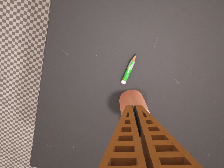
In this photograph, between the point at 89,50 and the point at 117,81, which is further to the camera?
the point at 117,81

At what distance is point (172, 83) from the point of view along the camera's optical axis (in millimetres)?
543

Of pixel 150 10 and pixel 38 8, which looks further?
pixel 38 8

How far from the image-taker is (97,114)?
579mm

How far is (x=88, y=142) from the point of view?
0.62 meters

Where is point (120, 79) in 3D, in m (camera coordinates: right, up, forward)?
(0.027, 0.014, 0.533)

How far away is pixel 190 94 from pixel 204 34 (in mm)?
193

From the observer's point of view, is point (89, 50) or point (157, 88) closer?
point (89, 50)

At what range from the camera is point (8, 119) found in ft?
4.25

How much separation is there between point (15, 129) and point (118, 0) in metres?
1.32

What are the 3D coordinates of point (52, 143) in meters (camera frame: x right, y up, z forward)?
(-0.221, -0.221, 0.622)

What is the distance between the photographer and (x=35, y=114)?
1282 millimetres

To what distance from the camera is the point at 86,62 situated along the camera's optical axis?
1.674 ft

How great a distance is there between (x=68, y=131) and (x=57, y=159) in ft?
0.47

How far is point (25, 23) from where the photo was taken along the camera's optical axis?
1.04 meters

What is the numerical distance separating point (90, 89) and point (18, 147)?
1220mm

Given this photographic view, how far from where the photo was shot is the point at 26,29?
1.05 meters
